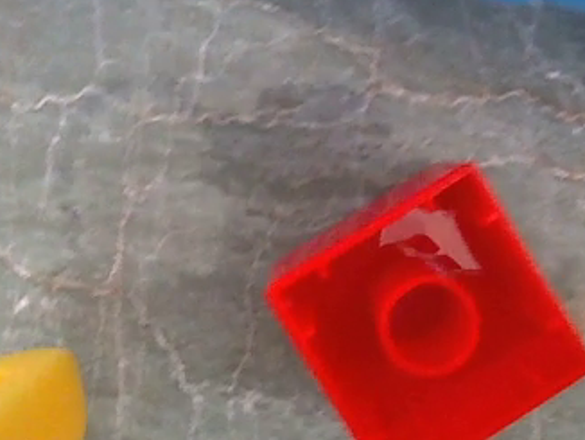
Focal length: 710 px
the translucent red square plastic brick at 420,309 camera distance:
97 millimeters.
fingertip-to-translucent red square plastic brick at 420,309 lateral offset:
10 millimeters right.
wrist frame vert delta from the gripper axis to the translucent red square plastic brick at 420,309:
6 millimeters up.
